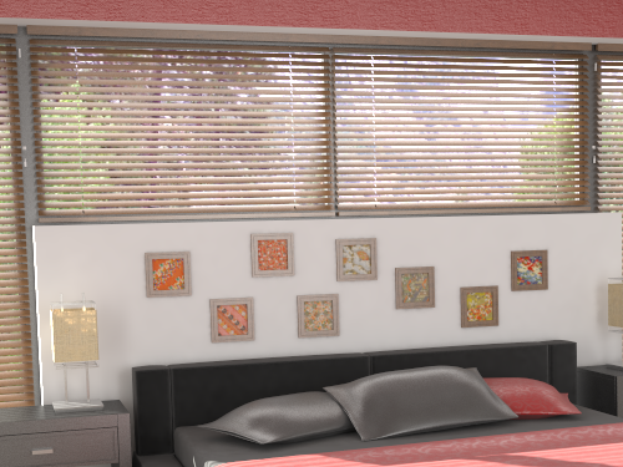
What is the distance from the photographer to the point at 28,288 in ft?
16.9

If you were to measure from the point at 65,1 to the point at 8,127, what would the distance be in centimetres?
62

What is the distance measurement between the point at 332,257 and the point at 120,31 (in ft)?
4.66

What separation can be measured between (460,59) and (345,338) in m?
1.58

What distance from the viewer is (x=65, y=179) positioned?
5185 millimetres

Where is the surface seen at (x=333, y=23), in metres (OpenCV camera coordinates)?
(0.11, -0.99, 5.34)

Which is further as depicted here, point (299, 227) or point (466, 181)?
point (466, 181)

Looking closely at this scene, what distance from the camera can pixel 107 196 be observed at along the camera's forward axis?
5.23 m

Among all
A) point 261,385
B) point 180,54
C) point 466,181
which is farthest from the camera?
point 466,181

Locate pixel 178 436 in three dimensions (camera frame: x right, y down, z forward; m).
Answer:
(-0.57, 0.86, 4.68)

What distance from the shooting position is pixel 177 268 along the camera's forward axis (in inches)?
198

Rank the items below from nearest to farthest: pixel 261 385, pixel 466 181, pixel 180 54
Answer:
pixel 261 385
pixel 180 54
pixel 466 181

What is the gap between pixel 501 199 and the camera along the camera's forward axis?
5749mm

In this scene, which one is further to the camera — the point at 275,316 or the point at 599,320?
the point at 599,320

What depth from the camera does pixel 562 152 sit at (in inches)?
233

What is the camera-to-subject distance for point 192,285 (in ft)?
16.6

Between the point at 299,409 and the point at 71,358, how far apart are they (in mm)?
977

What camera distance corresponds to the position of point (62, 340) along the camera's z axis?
15.1 feet

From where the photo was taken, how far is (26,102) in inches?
203

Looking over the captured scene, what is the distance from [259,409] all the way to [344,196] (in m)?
1.53

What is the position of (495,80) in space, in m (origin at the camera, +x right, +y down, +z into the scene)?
(0.95, -0.79, 5.77)

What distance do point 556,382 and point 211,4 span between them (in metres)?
2.43
